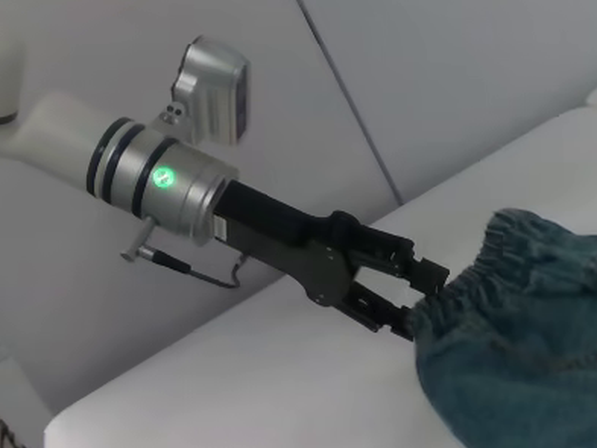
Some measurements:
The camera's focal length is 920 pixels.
Which one's nearer, the spot at pixel [492, 386] or the spot at pixel [383, 182]?
the spot at pixel [492, 386]

what is distance of the spot at pixel [432, 35] to the camera
(in millimeters) A rough figure will do.
about 852 mm

Calculate the distance from the spot at pixel [492, 386] to the spot at pixel [432, 35]. (in millimeters) A rough figure will do.
about 435 mm

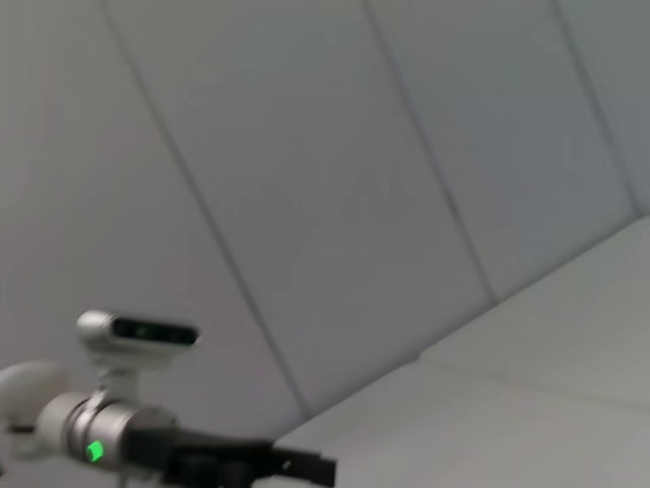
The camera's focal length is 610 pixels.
Which one's nearer, the spot at pixel [519, 115] or the spot at pixel [102, 55]?
the spot at pixel [102, 55]

what is distance of the spot at pixel [562, 412] to the camera
(in millimeters) A rough figure will do.
about 658 mm

Calculate the distance from the spot at pixel [562, 412] to the spot at pixel [183, 135]. (in millimeters) A rough figure will do.
about 586 mm

